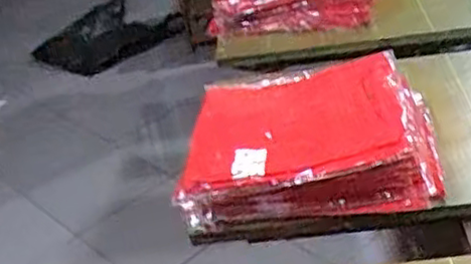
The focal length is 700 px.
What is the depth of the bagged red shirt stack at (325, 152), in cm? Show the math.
Edges: (173, 193), (436, 142)
True size ≈ 36.1 cm
Size in pixels = sqrt((436 - 173)^2 + (193 - 142)^2) = 268 px
Depth = focal length * true size / size in pixels = 700 * 36.1 / 268 = 94.3 cm
